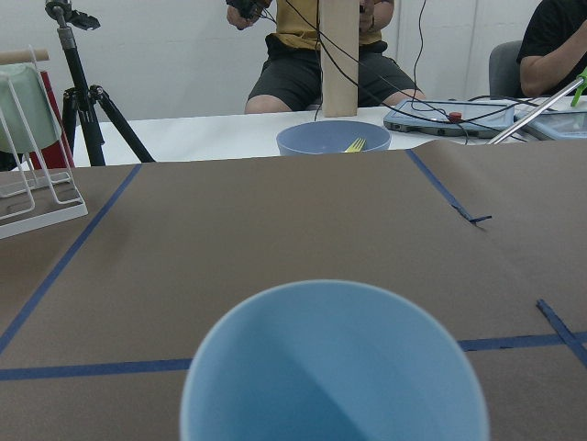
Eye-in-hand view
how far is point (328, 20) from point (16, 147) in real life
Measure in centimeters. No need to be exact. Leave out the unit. 86
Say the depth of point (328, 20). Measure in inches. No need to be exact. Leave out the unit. 43
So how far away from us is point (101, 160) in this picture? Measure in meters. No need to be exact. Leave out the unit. 0.72
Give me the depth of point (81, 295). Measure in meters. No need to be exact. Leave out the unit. 0.36
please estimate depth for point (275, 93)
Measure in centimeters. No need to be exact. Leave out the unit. 136
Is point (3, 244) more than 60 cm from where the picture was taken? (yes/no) No
